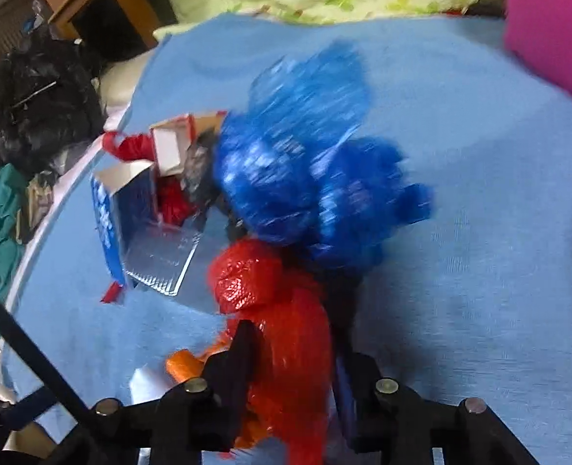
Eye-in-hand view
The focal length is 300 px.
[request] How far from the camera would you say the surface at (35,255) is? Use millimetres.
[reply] 365mm
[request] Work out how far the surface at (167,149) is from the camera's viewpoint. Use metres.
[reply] 0.225m
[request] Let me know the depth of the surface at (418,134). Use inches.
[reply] 8.4in
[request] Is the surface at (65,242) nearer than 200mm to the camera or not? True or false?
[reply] False
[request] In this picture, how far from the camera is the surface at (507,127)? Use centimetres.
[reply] 18.7cm
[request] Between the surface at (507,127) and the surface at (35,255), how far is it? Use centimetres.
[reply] 62.9cm
